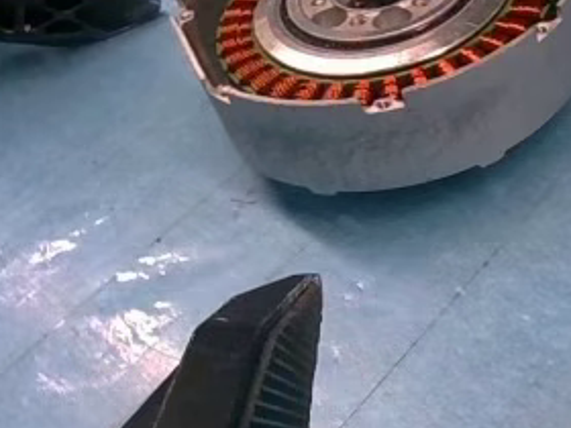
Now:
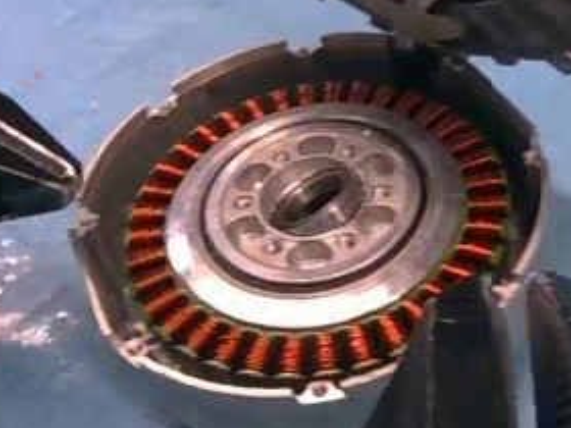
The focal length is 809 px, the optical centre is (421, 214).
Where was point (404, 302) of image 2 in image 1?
[461, 50]
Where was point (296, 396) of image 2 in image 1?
[363, 107]
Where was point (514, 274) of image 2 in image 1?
[557, 11]
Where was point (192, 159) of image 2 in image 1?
out of view
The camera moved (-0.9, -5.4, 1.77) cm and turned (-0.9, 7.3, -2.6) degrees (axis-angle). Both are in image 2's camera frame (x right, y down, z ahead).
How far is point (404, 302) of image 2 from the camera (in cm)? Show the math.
Match in image 1: (461, 50)
Lens distortion: small
Without the rotation = (461, 50) rotated by (0.9, -7.3, 2.6) degrees = (365, 36)
Parallax in y = 36 - 302 = -266 px
Pixels from centre = 36 - 214 = -178 px
Depth = (focal length · move down - pixels from centre · move ahead) / parallax = (809 · (-5.4) - (-178) · 1.77) / (-266) = (-4368.6 - (-315.06)) / (-266) = -4053.54 / (-266) = 15.2 cm
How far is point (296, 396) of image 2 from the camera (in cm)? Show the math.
Match in image 1: (363, 107)
Lens distortion: small
Without the rotation = (363, 107) rotated by (0.9, -7.3, 2.6) degrees = (263, 87)
Parallax in y = 87 - 396 = -309 px
Pixels from centre = 87 - 214 = -127 px
Depth = (focal length · move down - pixels from centre · move ahead) / parallax = (809 · (-5.4) - (-127) · 1.77) / (-309) = (-4368.6 - (-224.79)) / (-309) = -4143.81 / (-309) = 13.4 cm
